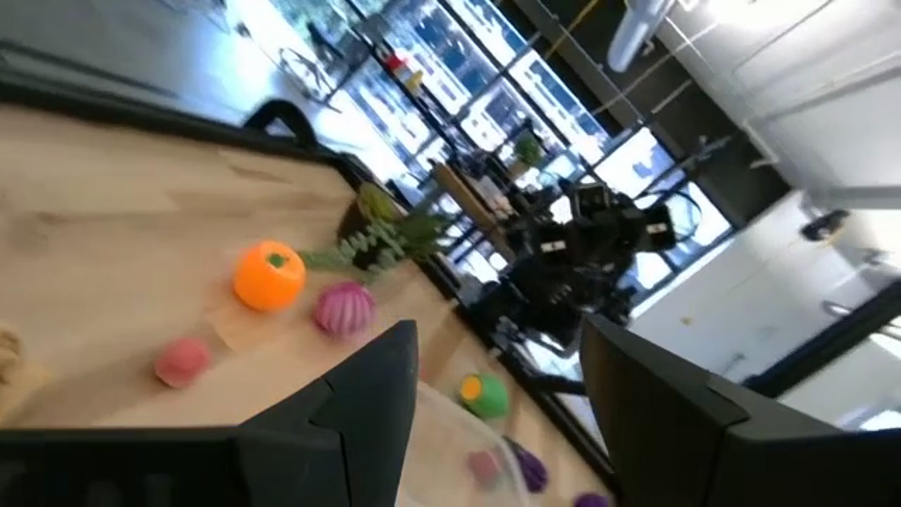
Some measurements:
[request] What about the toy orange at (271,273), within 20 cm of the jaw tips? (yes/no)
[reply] no
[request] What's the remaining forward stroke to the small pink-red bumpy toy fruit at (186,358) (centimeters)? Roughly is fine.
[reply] roughly 13 cm
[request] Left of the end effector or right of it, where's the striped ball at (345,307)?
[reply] left
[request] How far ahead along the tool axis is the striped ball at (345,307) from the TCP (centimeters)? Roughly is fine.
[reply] roughly 27 cm
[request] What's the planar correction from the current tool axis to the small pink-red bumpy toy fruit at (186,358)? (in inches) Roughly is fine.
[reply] 6 in left; 3 in down
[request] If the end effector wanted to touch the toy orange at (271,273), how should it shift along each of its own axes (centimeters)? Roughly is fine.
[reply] 15 cm left; 7 cm down; 22 cm forward
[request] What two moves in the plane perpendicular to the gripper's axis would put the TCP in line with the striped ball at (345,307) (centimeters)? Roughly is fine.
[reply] 11 cm left; 12 cm down
